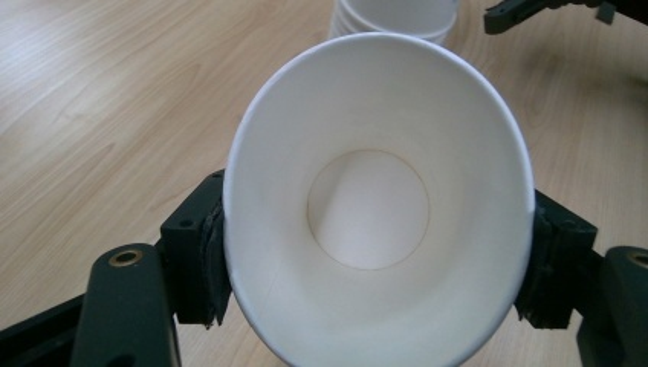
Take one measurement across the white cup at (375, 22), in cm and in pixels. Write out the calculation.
Real size ≈ 7.4 cm
Opposite edges: (330, 22), (454, 22)
Apparent size = 454 - 330 = 124 px
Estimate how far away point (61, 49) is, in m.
0.274
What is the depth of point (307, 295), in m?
0.093
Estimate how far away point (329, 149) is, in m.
0.121
